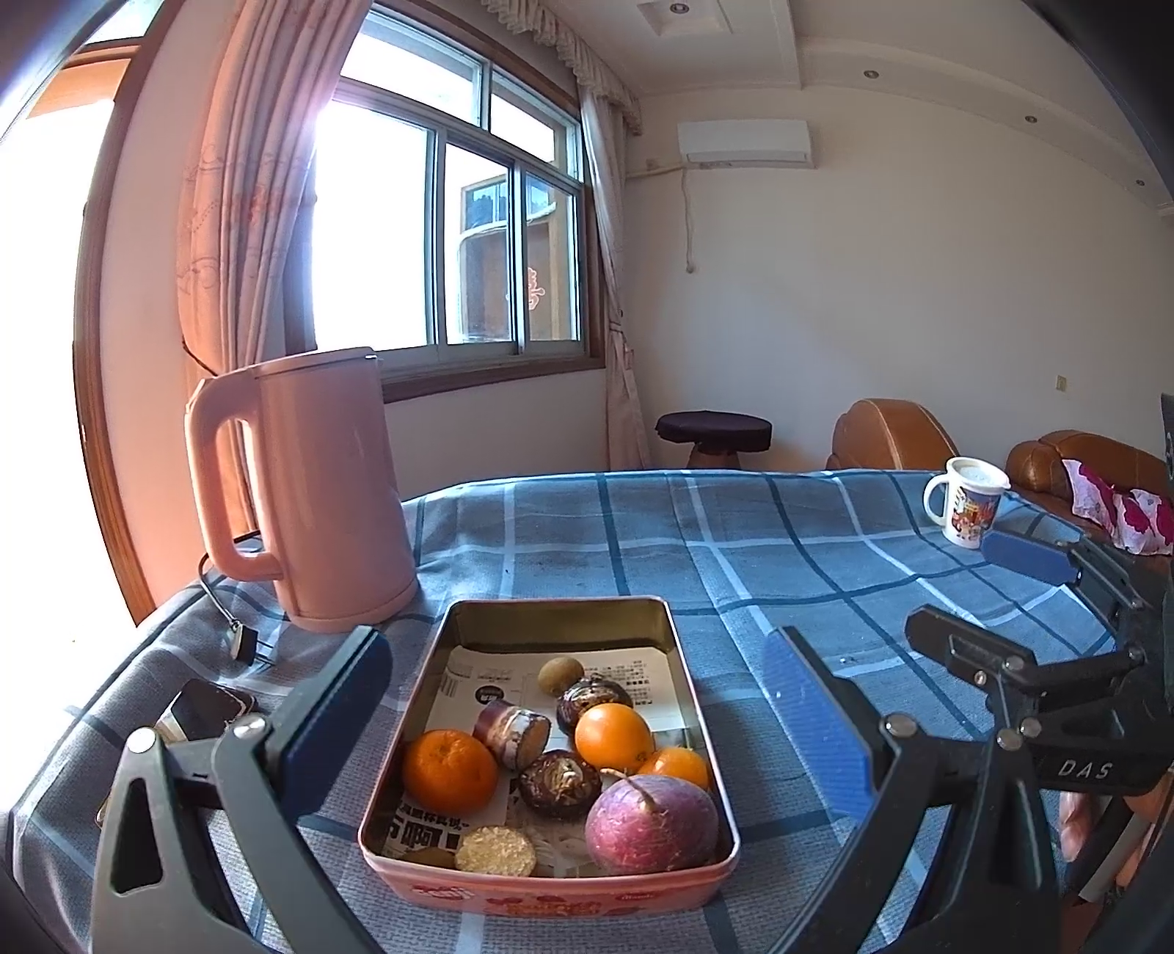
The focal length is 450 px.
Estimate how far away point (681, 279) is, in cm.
236.8
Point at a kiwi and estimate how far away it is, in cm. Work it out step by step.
Pixel: (560, 674)
Edge pixels: (540, 689), (577, 659)
Size in pixels = √((577 − 540)² + (689 − 659)²) = 48 px
Physical size ≈ 3.0 cm
Depth = focal length × physical size ÷ size in pixels = 450 × 3.0 ÷ 48 = 28.1 cm
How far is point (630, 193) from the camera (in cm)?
229.1
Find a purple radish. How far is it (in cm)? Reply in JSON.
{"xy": [651, 824], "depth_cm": 12.6}
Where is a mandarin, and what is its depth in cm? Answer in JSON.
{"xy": [450, 771], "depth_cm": 17.3}
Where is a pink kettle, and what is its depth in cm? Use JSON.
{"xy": [309, 492], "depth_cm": 30.5}
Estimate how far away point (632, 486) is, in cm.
50.4
